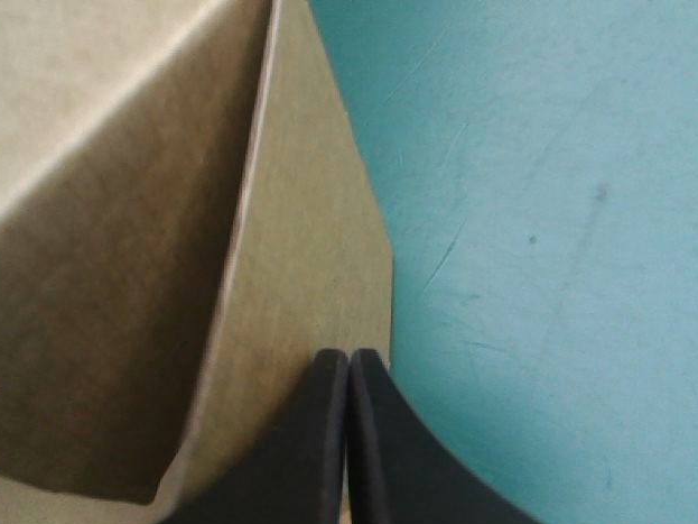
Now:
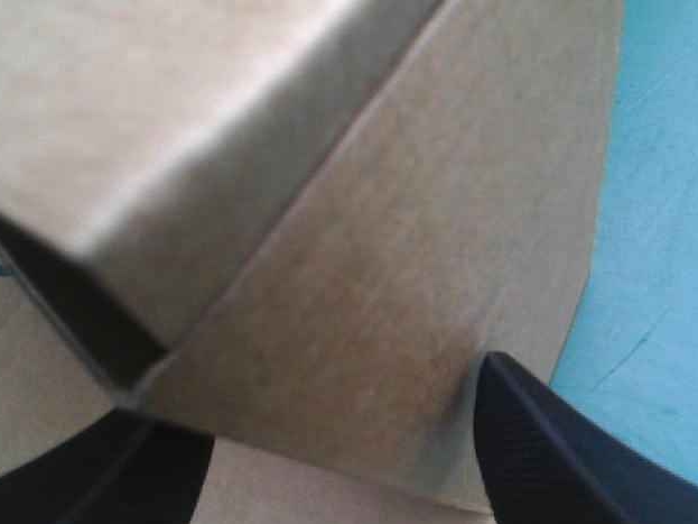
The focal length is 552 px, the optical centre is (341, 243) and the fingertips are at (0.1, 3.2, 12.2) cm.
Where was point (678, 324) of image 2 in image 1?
[472, 232]
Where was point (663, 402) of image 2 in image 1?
[470, 291]
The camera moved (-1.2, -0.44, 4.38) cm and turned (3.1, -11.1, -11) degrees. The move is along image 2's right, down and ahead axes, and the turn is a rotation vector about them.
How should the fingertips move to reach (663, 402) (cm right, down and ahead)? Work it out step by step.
In image 1: (470, 291)
Lens distortion: small
With the camera's turn undone = (470, 291) rotated by (-3.1, 11.1, 11) degrees = (575, 362)
Parallax in x = 575 - 663 = -88 px
Pixels from centre = 575 - 341 = 234 px
Depth = (focal length * move right - pixels from centre * move ahead) / parallax = (552 * (-1.2) - 234 * 4.38) / (-88) = (-662.4 - 1024.92) / (-88) = -1687.32 / (-88) = 19.2 cm
Right of the camera ≈ 11.1 cm
Down from the camera ≈ 5.4 cm
From the fingertips = (right, down, depth) - fingertips = (11.1, 5.4, 19.2) - (0.1, 3.2, 12.2) = (11.0, 2.2, 7.0) cm
Would the fingertips close on that exact spot? no
